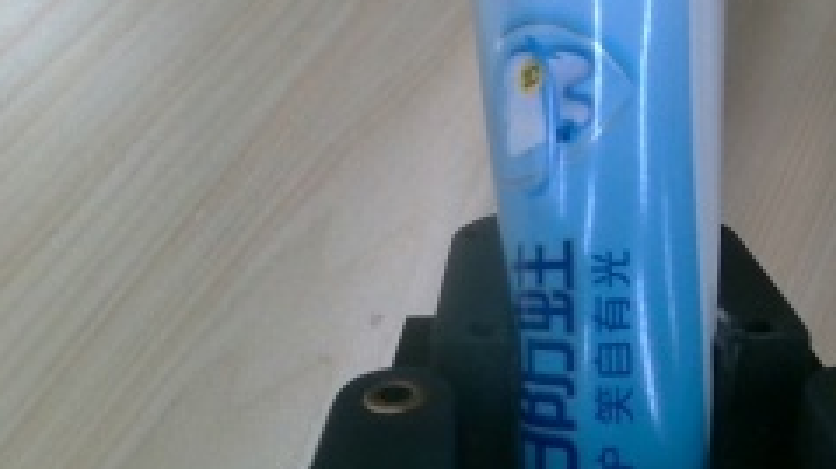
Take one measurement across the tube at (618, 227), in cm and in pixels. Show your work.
True span ≈ 2.2 cm
Endpoints: (501, 227), (715, 227)
Apparent span = 715 - 501 = 214 px
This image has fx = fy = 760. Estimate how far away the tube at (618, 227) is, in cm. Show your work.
Depth = focal length · true span / apparent span = 760 · 2.2 / 214 = 7.8 cm
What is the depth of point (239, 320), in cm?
18.7
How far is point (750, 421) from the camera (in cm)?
8.0
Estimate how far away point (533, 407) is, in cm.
7.8
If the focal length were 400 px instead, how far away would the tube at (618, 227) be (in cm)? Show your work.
Depth = focal length · true span / apparent span = 400 · 2.2 / 214 = 4.1 cm
